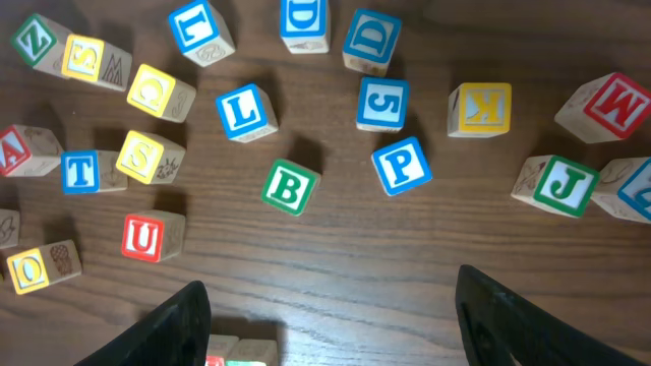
Operator: you need to point at the yellow-faced cube @ (480, 100) - up or down in your camera picture?
Robot: up
Operator: Along the gripper's pointing direction, how far is the fingertip plane from the yellow-faced cube @ (480, 100) in mm?
Robot: 134 millimetres
Operator: Looking at this frame, how far are the fingertips from the yellow cube @ (150, 158) in mm?
Robot: 190 millimetres
Operator: Does the yellow-faced cube @ (480, 100) lie on the left-hand or right-hand side of the gripper?
Robot: right
